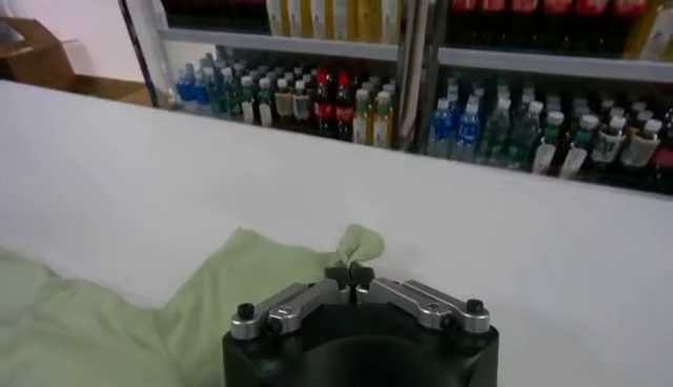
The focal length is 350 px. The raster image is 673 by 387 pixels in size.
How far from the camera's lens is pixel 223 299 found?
25.6 centimetres

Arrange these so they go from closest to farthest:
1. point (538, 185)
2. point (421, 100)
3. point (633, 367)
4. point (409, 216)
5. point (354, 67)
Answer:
point (633, 367), point (409, 216), point (538, 185), point (421, 100), point (354, 67)

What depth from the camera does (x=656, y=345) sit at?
0.201 m

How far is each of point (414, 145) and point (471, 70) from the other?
0.310 meters

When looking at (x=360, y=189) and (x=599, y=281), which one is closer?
(x=599, y=281)

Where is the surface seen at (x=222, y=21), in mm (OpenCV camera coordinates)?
(-391, -583, 1147)

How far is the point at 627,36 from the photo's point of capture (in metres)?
0.816

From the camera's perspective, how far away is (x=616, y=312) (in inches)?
8.59

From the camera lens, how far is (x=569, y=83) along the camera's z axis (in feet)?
3.506

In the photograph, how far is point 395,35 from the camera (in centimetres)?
96.7

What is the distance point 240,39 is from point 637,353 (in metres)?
1.207

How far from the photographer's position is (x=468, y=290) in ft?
0.765

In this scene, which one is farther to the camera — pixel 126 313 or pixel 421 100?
pixel 421 100

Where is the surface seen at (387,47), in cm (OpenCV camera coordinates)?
(13.2, -42.0, 97.5)

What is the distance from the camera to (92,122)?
453 millimetres

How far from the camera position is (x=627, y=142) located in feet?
2.968

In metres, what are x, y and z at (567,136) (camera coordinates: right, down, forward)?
(0.629, -0.171, 0.960)

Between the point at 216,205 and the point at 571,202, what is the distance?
1.032ft

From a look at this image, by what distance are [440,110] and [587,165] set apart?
17.11 inches

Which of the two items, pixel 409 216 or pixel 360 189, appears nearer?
pixel 409 216

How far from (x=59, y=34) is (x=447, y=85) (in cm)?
261.3

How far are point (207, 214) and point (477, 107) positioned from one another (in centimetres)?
91.9

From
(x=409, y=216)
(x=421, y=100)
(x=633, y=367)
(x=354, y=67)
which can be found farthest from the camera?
(x=354, y=67)
